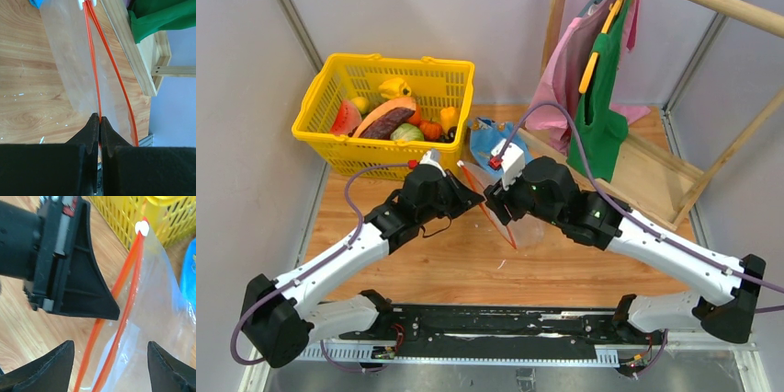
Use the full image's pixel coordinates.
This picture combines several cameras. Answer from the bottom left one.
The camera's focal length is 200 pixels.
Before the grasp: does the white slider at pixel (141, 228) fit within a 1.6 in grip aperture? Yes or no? Yes
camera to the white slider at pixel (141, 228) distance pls 22.9 cm
